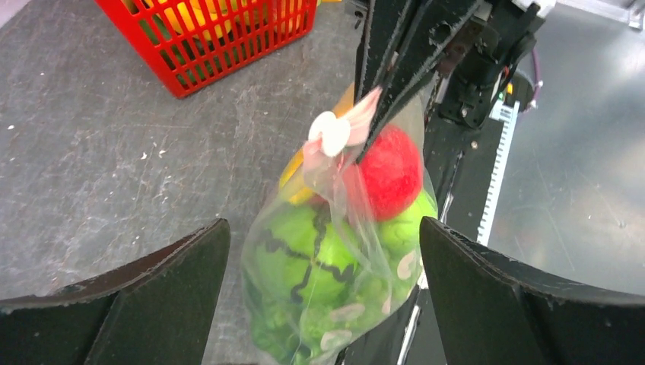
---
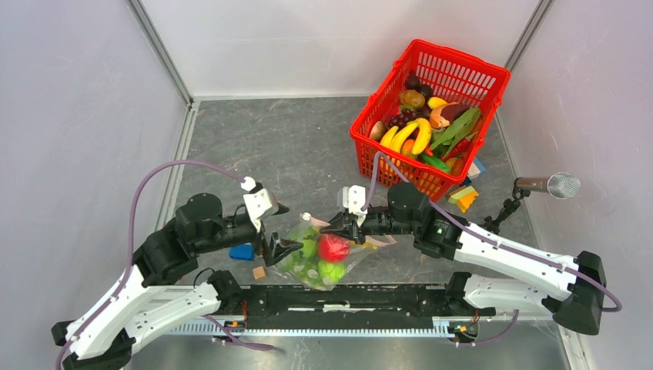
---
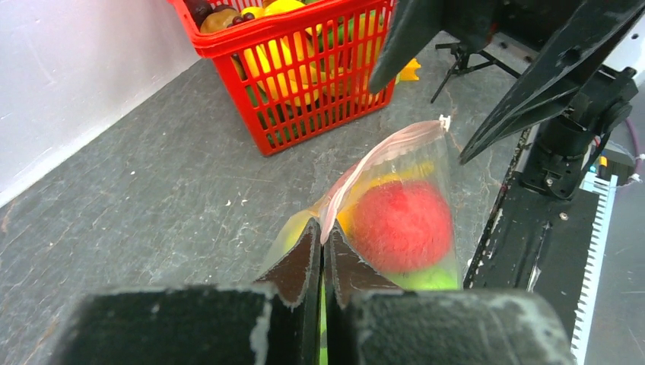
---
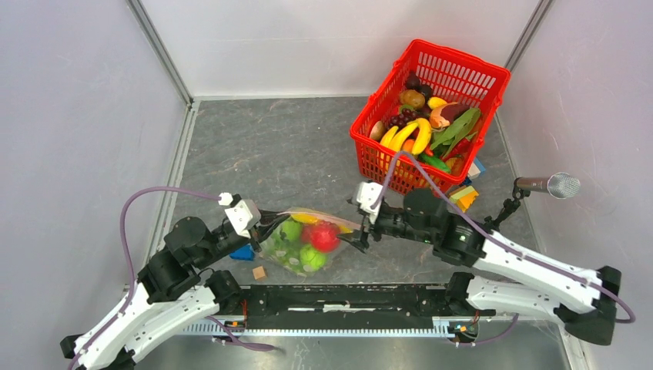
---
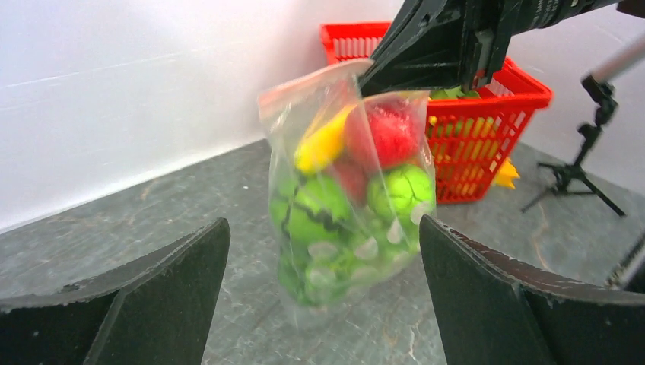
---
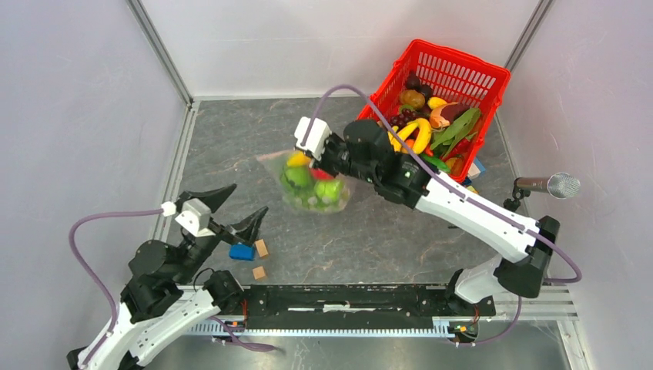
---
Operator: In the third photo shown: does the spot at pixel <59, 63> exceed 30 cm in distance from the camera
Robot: yep
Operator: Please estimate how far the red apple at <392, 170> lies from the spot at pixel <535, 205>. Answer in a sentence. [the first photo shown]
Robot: The red apple at <392, 170> and the spot at pixel <535, 205> sit about 34.5 cm from each other.
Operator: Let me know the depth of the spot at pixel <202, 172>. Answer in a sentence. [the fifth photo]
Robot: The distance from the camera to the spot at pixel <202, 172> is 72.7 cm.
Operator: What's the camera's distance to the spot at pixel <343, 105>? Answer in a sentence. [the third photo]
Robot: From the lens, the spot at pixel <343, 105> is about 54.4 cm away.
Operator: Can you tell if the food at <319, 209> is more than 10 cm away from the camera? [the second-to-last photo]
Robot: yep
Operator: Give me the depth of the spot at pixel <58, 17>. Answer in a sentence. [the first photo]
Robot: Relative to the camera, the spot at pixel <58, 17> sits at a depth of 55.3 cm.
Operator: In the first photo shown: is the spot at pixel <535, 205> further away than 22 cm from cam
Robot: yep
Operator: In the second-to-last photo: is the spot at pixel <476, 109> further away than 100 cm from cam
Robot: nope
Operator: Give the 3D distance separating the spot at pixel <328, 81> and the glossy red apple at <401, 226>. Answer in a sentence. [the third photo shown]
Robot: The direct distance between the spot at pixel <328, 81> and the glossy red apple at <401, 226> works out to 31.6 cm.
